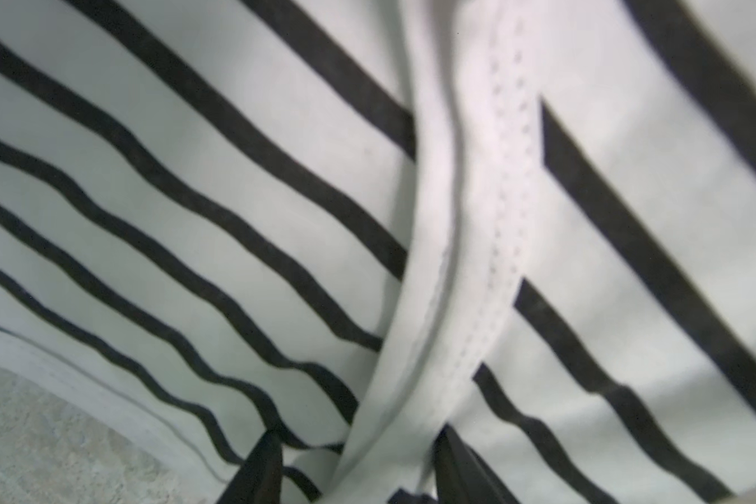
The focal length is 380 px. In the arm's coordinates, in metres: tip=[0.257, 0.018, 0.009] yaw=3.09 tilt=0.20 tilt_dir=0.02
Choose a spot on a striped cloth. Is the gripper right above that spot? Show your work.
Striped cloth: pixel (172, 100)
Spot straight below the gripper: (351, 449)
Offset right in the image ≈ -0.033 m
Offset up in the image ≈ 0.077 m
Image right, in the arm's axes = (cos(yaw), sin(yaw)) = (cos(3.09), sin(3.09)) = (-0.999, 0.052)
Image up, in the arm's axes = (-sin(yaw), cos(yaw)) = (-0.052, -0.999)
Move = offset right × image right + offset up × image up = -0.033 × (-0.999, 0.052) + 0.077 × (-0.052, -0.999) = (0.029, -0.079) m
Target = tip + move = (0.257, 0.018) + (0.029, -0.079) = (0.286, -0.061) m
Distance to move = √(0.029² + (-0.079)²) = 0.084 m
Lined up (within 0.02 m)? 0.084 ≥ 0.02, so no
